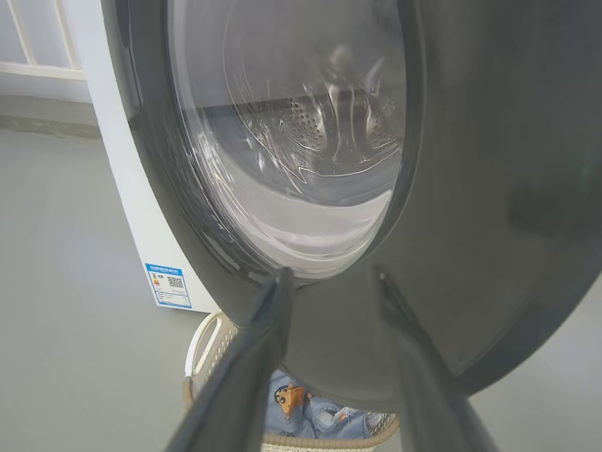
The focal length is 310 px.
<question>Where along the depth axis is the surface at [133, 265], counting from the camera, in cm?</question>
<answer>73.8cm</answer>
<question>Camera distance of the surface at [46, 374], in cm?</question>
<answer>53.2cm</answer>
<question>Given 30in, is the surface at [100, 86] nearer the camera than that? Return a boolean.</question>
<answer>True</answer>
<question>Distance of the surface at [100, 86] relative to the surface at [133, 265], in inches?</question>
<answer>17.7in</answer>
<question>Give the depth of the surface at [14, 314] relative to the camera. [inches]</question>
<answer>24.4in</answer>
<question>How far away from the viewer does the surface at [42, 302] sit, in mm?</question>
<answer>649mm</answer>
